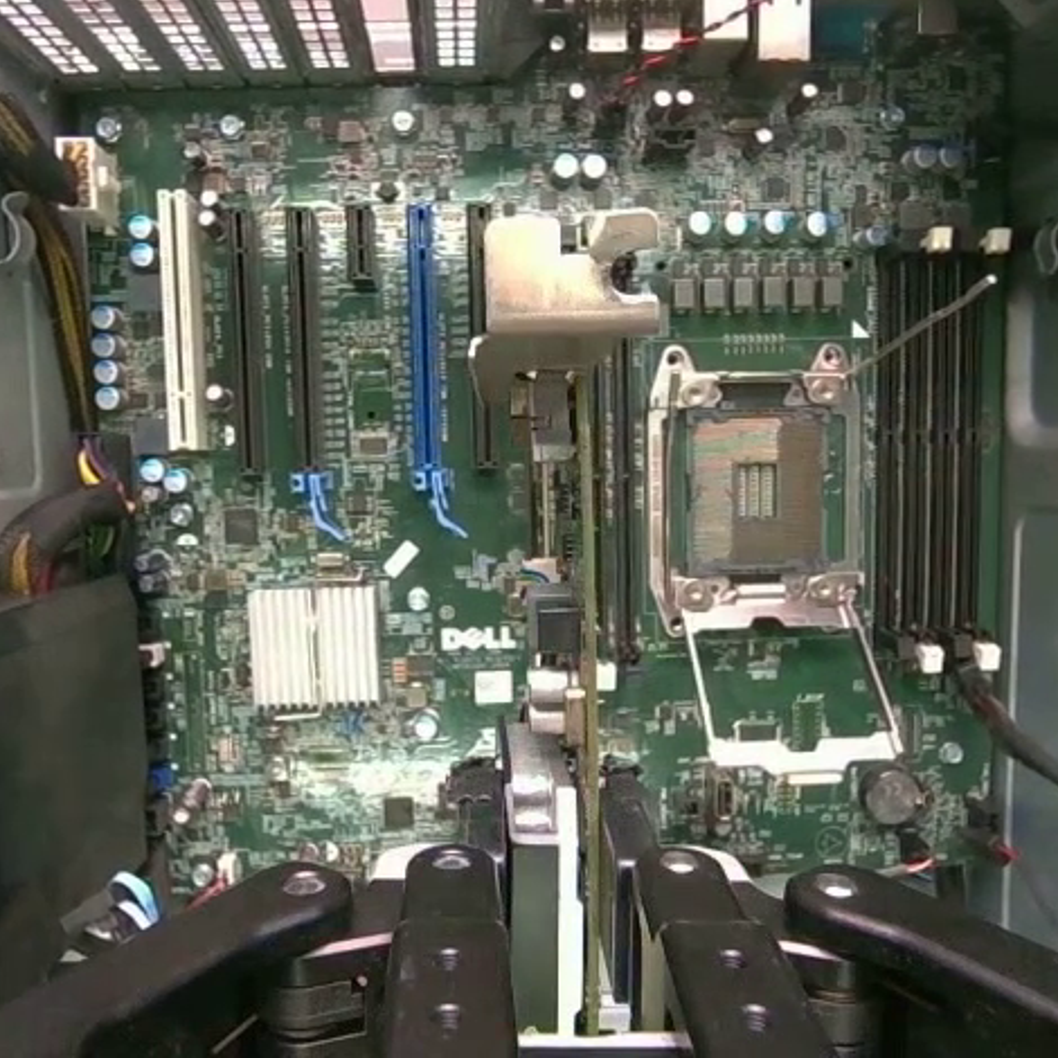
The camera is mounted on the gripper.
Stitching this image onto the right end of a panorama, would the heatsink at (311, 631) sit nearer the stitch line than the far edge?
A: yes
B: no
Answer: A
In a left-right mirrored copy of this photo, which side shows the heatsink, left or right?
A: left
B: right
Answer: B
